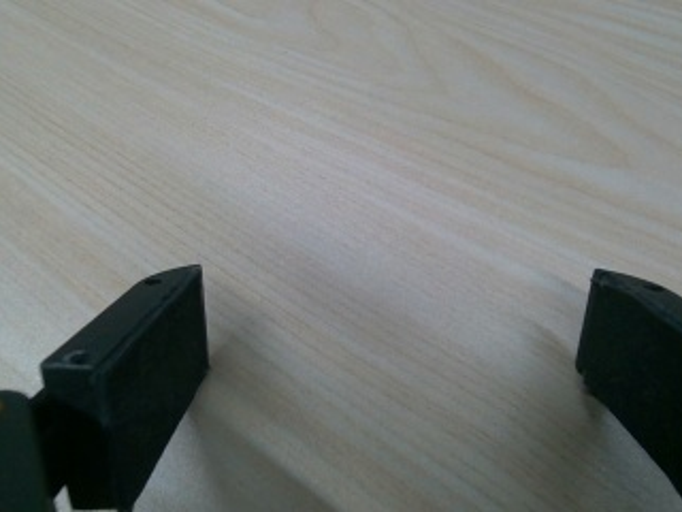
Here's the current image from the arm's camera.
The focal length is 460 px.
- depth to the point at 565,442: 9.2 cm
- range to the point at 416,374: 9.9 cm
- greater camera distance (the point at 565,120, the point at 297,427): the point at 565,120
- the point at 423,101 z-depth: 14.0 cm
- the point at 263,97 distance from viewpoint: 14.1 cm
